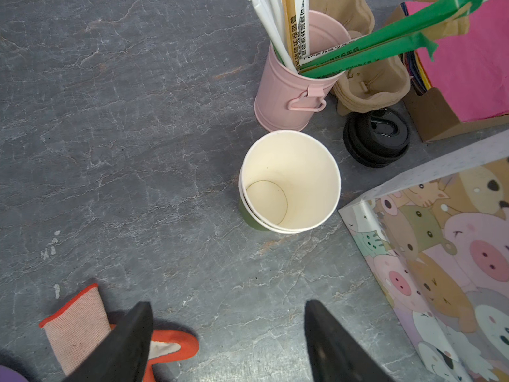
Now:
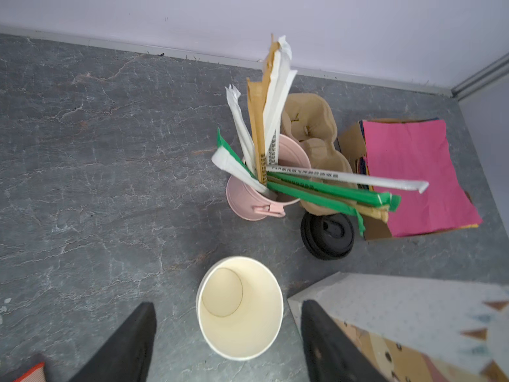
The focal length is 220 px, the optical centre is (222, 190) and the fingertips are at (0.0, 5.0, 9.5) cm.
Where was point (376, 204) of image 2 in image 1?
[451, 12]
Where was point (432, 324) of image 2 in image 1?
out of view
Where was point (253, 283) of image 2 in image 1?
[299, 181]
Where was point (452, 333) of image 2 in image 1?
out of view
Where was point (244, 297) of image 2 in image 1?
[289, 206]
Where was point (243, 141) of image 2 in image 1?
[267, 14]
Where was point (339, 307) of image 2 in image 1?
[408, 180]
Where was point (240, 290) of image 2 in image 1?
[284, 200]
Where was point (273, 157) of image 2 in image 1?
[304, 44]
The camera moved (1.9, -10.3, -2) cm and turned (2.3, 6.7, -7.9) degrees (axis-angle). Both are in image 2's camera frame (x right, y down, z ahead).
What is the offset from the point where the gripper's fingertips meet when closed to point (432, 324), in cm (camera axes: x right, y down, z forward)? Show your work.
In image 1: out of view, so can't triangulate
Depth by eye ≈ 17.4 cm
Right of the camera ≈ 16.7 cm
Down from the camera ≈ 10.0 cm
Offset = (right, down, depth) − fingertips = (16.7, 10.0, 17.4) − (0.0, 5.0, 9.5) = (16.7, 5.0, 7.9) cm
Between the fingers? no
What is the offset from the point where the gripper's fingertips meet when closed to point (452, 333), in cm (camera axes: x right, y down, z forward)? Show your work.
In image 1: out of view, so can't triangulate
Depth by eye ≈ 15.9 cm
Right of the camera ≈ 16.7 cm
Down from the camera ≈ 9.7 cm
Offset = (right, down, depth) − fingertips = (16.7, 9.7, 15.9) − (0.0, 5.0, 9.5) = (16.7, 4.7, 6.4) cm
Between the fingers? no
